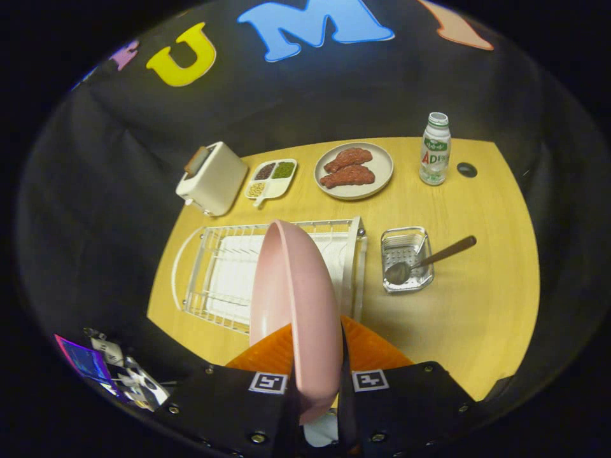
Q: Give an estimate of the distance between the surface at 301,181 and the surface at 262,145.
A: About 30.4 cm
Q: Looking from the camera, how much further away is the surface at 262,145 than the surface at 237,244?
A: About 18.8 cm
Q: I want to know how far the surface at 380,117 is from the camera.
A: About 50.2 cm
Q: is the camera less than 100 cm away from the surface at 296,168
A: Yes
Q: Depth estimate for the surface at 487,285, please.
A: About 26.0 cm
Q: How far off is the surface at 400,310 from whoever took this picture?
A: About 31.7 cm
